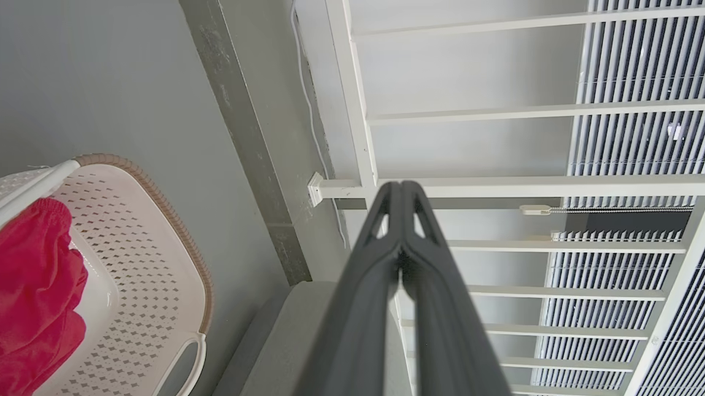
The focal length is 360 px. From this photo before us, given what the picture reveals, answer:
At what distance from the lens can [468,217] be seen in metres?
1.144

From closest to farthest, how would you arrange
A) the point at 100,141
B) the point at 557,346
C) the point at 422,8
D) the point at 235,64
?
the point at 100,141, the point at 235,64, the point at 422,8, the point at 557,346

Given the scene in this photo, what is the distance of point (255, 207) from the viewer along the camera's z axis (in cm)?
86.4

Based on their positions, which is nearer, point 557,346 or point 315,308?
point 315,308

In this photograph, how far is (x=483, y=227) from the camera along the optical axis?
3.771 feet

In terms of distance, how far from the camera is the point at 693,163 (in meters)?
0.725

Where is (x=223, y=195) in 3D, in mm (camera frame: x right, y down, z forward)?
(-261, -6, 755)

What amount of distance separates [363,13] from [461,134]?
44.2 centimetres

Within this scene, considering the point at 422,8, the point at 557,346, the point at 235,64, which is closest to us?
the point at 235,64

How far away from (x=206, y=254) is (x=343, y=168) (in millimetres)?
596

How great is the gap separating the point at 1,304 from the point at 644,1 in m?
0.956

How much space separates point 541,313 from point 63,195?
3.899 ft

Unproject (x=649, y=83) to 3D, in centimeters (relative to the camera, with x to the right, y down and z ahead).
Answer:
(59.7, -22.9, 63.8)

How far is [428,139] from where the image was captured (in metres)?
1.080

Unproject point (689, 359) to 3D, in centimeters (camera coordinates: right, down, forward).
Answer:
(114.5, 55.9, 110.8)

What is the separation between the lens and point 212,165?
0.719 metres

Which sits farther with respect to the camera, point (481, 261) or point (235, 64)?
point (481, 261)

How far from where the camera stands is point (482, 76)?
0.935 meters

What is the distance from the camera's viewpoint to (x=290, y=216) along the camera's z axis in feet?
2.898

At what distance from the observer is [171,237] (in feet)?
1.511

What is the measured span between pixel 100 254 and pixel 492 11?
93.0 centimetres

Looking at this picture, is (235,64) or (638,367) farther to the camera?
(638,367)

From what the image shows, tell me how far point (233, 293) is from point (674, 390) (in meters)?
1.589
